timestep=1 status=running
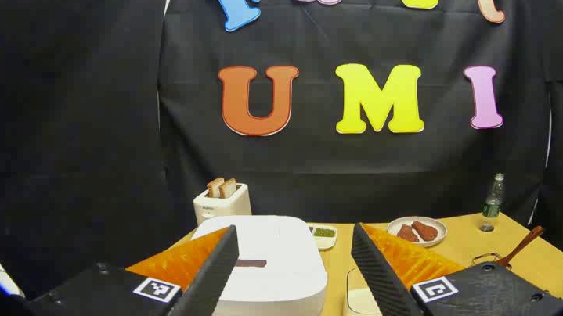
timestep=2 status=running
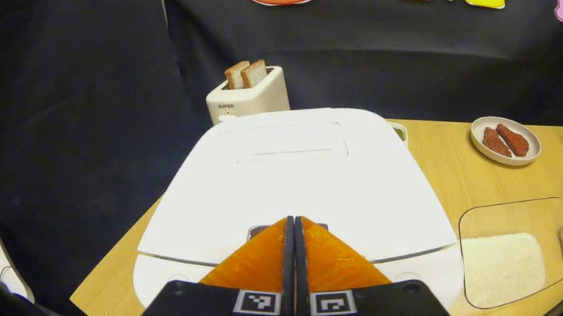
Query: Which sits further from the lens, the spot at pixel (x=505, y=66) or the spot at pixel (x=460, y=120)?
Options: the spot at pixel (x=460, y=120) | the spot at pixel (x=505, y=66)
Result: the spot at pixel (x=460, y=120)
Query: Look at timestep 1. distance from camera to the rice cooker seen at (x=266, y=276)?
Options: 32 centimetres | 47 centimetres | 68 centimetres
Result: 32 centimetres
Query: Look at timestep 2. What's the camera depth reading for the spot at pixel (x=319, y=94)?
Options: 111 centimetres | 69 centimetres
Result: 69 centimetres
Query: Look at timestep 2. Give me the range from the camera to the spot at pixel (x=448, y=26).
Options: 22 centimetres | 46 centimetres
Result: 46 centimetres
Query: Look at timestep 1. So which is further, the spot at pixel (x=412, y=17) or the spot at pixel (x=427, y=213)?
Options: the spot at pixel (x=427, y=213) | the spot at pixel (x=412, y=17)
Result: the spot at pixel (x=427, y=213)
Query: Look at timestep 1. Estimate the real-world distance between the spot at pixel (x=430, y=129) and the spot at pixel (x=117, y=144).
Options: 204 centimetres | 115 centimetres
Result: 115 centimetres
